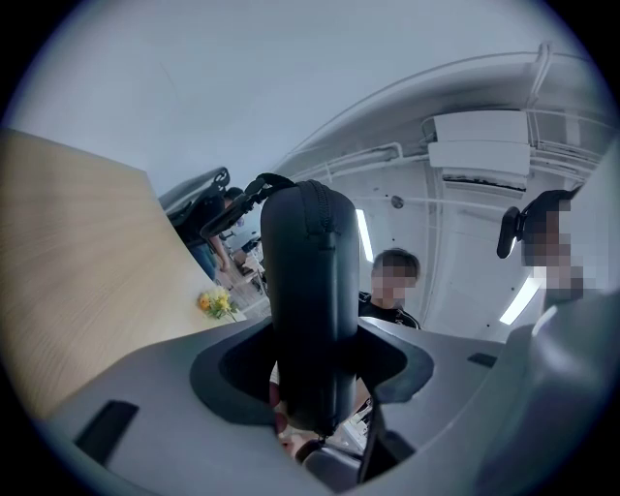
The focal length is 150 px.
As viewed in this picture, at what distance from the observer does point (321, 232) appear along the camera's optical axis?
0.072 meters

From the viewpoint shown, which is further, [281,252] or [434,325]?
[434,325]

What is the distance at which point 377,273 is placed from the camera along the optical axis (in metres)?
0.594

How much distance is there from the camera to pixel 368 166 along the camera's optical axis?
1.700 m

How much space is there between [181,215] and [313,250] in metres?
1.534

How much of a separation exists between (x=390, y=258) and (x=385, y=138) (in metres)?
2.222

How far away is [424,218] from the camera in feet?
6.657

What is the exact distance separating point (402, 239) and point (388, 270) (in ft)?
8.430

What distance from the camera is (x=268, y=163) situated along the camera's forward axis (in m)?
2.067

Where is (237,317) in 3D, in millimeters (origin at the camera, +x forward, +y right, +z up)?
(729, -411, -407)

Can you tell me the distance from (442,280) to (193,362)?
328.7 centimetres

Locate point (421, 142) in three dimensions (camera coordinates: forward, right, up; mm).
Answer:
(1145, 1179, 1090)

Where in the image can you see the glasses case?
(308, 261)

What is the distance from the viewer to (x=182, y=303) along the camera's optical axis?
0.372m

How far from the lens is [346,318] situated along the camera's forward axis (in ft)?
0.254

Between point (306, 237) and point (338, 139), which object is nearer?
point (306, 237)

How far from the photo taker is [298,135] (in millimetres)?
1256

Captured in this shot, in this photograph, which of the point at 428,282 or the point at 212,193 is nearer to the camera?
the point at 212,193
